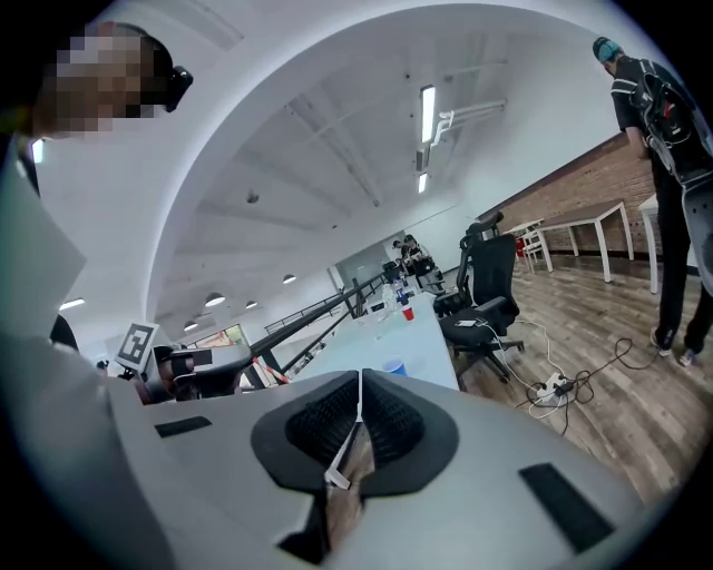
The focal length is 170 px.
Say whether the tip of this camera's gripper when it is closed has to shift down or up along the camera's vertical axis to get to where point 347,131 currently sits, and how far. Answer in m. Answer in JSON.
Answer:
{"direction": "up", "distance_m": 2.829}

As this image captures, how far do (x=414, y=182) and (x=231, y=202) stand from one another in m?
5.697

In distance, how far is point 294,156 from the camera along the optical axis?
2.520 m

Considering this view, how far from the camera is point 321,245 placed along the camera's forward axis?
236.93 inches

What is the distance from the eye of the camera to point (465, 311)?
55.88 inches

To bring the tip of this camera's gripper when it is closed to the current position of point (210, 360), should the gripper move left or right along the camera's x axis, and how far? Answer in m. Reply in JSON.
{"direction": "left", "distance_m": 0.175}

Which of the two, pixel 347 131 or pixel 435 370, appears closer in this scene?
pixel 435 370

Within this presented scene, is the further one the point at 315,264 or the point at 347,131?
the point at 315,264

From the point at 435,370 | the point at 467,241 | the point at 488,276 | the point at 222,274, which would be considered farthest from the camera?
the point at 222,274

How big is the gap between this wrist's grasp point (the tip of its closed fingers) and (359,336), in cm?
105.2

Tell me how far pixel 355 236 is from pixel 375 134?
3613 millimetres

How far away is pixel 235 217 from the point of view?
3.170 meters

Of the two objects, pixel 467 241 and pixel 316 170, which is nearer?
pixel 467 241

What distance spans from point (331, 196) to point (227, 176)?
2.779 m

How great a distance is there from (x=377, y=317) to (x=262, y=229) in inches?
172.03

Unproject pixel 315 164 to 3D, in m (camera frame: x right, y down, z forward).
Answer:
(-0.908, -2.501, 2.951)

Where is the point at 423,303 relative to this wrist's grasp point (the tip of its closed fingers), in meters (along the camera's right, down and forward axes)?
(0.471, 0.074, 1.072)

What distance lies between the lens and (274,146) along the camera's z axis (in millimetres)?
2102

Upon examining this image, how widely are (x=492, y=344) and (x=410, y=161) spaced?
16.017 ft

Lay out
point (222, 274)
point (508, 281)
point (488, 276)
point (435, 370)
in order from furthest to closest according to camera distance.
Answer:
point (222, 274)
point (488, 276)
point (508, 281)
point (435, 370)

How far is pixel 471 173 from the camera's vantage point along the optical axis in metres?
3.730

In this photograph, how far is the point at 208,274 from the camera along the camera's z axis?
4.104 meters

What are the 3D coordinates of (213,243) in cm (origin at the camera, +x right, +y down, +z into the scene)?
(-366.2, -107.0, 335.1)

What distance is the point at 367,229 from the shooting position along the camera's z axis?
6.049 metres

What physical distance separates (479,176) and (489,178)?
1.415 ft

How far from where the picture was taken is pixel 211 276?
4238mm

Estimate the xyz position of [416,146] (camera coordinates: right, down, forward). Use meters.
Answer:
(1.382, -3.460, 3.346)
